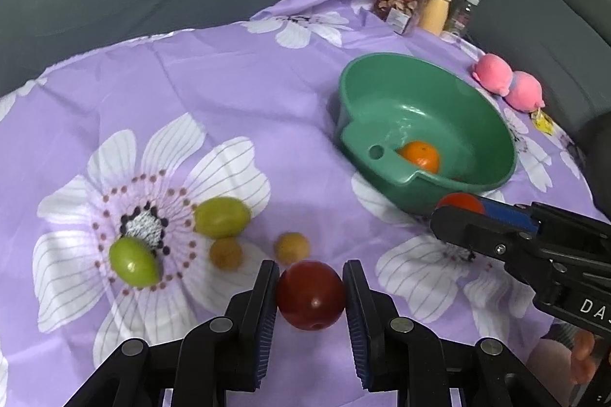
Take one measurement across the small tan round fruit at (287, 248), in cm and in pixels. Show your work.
Real size ≈ 2.7 cm
Endpoints: (275, 252), (309, 243)
Apparent size = √((309 - 275)² + (252 - 243)²) = 35 px
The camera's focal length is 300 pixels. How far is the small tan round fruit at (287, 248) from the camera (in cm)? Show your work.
Depth = focal length × real size / apparent size = 300 × 2.7 / 35 = 23.1 cm
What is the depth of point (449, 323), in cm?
19.8
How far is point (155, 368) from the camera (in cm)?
6.2
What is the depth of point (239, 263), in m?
0.219
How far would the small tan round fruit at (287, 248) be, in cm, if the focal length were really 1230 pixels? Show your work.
Depth = focal length × real size / apparent size = 1230 × 2.7 / 35 = 94.9 cm
